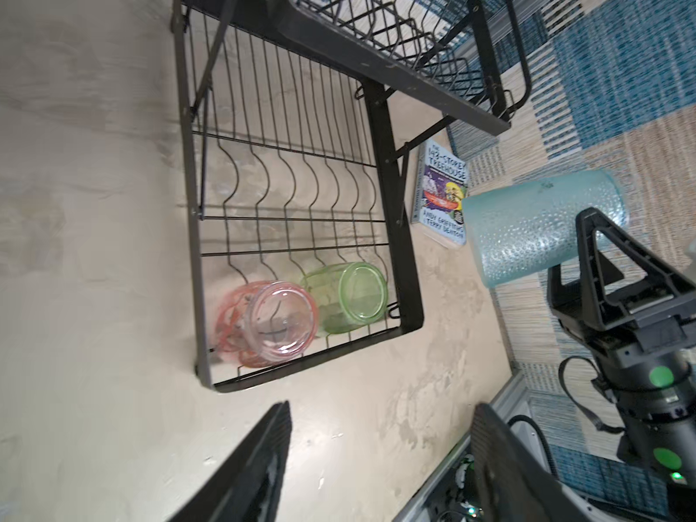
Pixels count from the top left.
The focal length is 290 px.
Q1. Could you tell me the side and height adjustment to line the gripper up with the teal tumbler at (520, 218) in cm? Roughly is fine. Use a full sentence.
A1. Relative to where the gripper currently aims, the teal tumbler at (520, 218) lies 11 cm right and 1 cm up.

Q2. From where this photo was taken, how far away is the teal tumbler at (520, 218) in cm? Roughly is fine. Use a full sentence.
A2. Measured from the camera, the teal tumbler at (520, 218) is 23 cm away.

